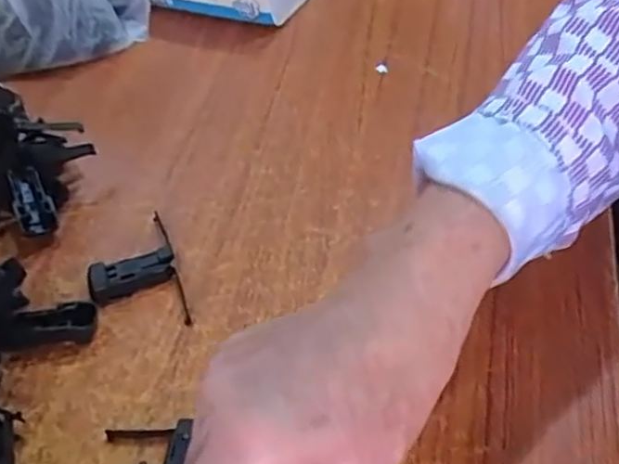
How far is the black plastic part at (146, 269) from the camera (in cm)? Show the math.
Endpoints: (154, 212), (189, 326)
Actual span ~ 6.8 cm
Span in the image = sqrt((189 - 154)**2 + (326 - 212)**2) = 119 px
Focal length ~ 650 px
Distance from the camera = focal length * actual span / span in the image = 650 * 6.8 / 119 = 37.1 cm
